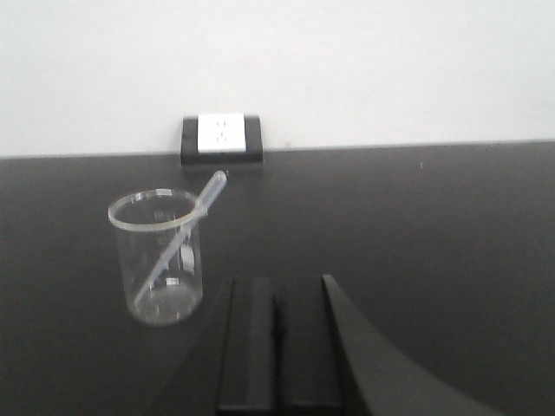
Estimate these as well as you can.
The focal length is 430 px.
the surface at (266, 271)/the surface at (45, 148) farther from lens: the surface at (45, 148)
the surface at (73, 133) depth from viewpoint: 32.2 inches
measured depth of the surface at (68, 87): 30.9 inches
dist the surface at (492, 141) to the surface at (29, 147): 36.3 inches
